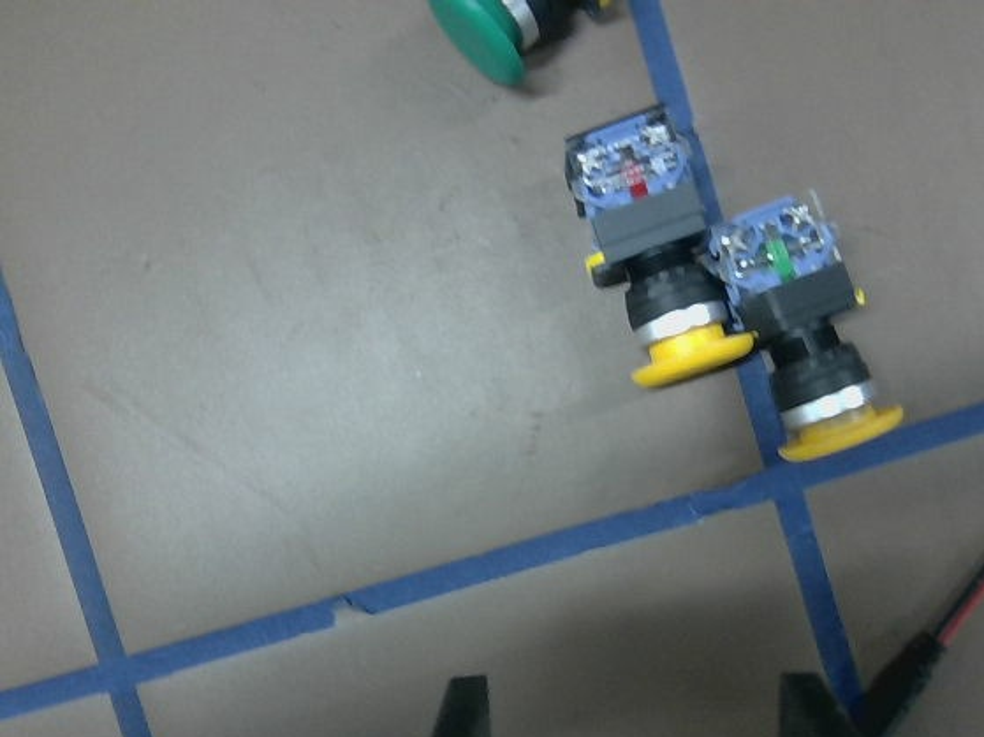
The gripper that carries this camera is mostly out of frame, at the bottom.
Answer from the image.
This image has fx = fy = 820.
The Euclidean distance from the gripper fingertips to the green-capped button near (483, 30) is 7.6 inches.
